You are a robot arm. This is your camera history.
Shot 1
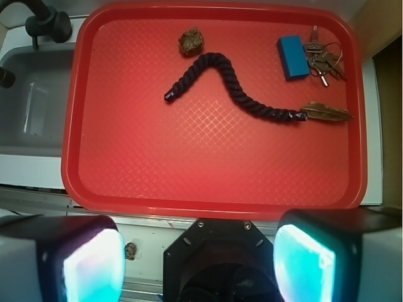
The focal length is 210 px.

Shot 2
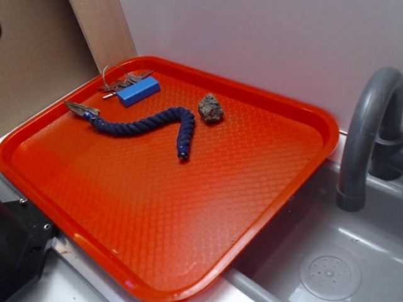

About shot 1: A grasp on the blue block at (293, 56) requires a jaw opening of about 3 centimetres.
